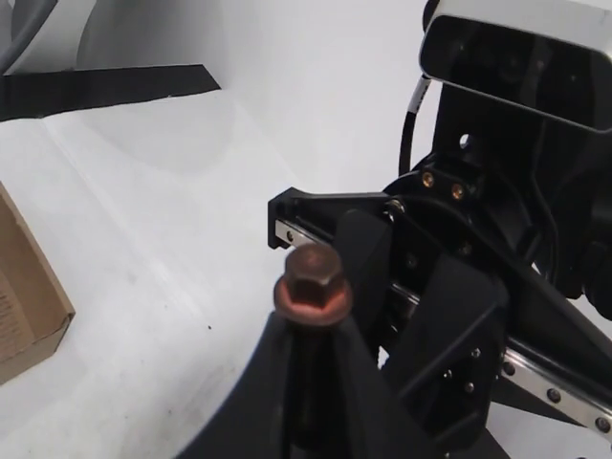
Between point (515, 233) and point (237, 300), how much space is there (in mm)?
334

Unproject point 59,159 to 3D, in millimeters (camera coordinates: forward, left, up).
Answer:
(435, 225, 46)

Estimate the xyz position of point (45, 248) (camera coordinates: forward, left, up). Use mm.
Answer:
(368, 201, -30)

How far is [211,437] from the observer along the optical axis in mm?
74

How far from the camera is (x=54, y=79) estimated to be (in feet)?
1.61

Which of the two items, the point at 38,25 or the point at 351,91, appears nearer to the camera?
the point at 38,25

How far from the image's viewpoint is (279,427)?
0.255 feet

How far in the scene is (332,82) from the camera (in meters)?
0.58

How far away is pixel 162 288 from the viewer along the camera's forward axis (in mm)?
412

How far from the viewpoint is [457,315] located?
0.13 metres

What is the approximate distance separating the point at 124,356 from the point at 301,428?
0.941ft

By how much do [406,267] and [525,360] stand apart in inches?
1.81

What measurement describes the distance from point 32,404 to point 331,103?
44.0 centimetres

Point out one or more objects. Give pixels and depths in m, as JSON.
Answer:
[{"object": "held bolt", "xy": [311, 288], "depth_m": 0.097}]

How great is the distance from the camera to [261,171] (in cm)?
63.2

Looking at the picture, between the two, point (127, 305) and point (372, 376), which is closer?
point (372, 376)

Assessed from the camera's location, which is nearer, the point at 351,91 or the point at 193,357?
the point at 193,357

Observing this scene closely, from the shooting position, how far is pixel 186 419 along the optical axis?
34.6cm
